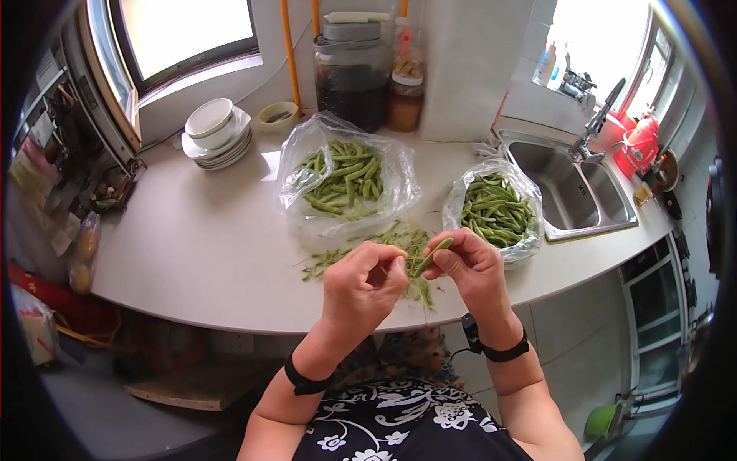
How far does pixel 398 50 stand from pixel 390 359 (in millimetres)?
770

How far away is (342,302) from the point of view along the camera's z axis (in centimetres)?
21.1

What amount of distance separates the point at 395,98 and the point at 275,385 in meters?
0.595

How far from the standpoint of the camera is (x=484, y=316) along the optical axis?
0.230m

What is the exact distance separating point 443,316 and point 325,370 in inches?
8.29

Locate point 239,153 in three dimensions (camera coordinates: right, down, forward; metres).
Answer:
(-0.304, -0.162, 0.493)

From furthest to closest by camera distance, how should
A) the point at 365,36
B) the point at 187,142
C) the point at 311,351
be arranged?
1. the point at 187,142
2. the point at 365,36
3. the point at 311,351

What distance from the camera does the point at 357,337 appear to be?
0.219 meters

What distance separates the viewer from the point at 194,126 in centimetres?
42.2

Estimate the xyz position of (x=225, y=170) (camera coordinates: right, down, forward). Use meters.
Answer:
(-0.364, -0.131, 0.524)

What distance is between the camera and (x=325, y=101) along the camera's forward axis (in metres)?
0.474

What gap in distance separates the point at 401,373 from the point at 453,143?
57.7 centimetres

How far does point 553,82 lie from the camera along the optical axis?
545 millimetres

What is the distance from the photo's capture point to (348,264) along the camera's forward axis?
22.0 cm

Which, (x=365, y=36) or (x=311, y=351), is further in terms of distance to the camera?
(x=365, y=36)

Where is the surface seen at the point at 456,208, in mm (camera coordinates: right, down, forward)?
(153, -21, 382)

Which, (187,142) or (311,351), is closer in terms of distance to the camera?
(311,351)

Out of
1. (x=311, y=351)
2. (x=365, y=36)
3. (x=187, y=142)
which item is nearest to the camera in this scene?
(x=311, y=351)

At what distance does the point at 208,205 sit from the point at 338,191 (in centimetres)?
34.6

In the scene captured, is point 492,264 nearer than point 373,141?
Yes

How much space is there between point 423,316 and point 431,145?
410 mm

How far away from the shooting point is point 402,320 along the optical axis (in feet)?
1.175

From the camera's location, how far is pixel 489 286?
22.1 cm
